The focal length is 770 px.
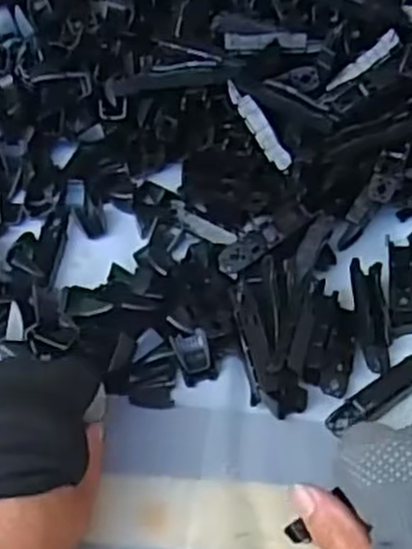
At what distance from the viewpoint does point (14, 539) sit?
0.954 feet

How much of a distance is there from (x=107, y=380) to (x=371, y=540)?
0.492 feet

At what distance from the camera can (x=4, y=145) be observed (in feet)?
1.67

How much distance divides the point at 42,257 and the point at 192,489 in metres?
0.17

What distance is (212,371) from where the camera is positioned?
40.5 cm

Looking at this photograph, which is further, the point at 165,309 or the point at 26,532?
the point at 165,309

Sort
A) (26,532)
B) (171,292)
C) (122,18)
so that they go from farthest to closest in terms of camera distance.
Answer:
(122,18) > (171,292) > (26,532)

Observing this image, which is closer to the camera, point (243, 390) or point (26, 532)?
point (26, 532)

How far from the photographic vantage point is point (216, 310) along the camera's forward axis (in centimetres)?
40.2

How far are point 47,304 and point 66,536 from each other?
0.468ft

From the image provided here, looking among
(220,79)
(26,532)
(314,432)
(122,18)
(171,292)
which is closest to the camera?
(26,532)

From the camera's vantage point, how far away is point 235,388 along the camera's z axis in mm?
399

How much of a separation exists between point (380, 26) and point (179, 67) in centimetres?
12.3

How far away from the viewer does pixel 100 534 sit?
351 millimetres

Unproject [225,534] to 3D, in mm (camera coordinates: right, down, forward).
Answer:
(9, 120, 347)

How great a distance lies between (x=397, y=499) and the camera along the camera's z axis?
0.972 ft

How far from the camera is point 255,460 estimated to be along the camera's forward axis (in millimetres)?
374

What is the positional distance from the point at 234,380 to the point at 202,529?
82mm

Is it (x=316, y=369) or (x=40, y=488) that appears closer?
(x=40, y=488)

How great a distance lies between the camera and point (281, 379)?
0.39 metres

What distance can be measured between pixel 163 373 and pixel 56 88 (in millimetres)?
217

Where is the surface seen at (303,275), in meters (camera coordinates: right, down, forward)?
(0.053, 0.001, 0.424)

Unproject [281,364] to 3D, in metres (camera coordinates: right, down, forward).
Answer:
(0.038, 0.045, 0.384)
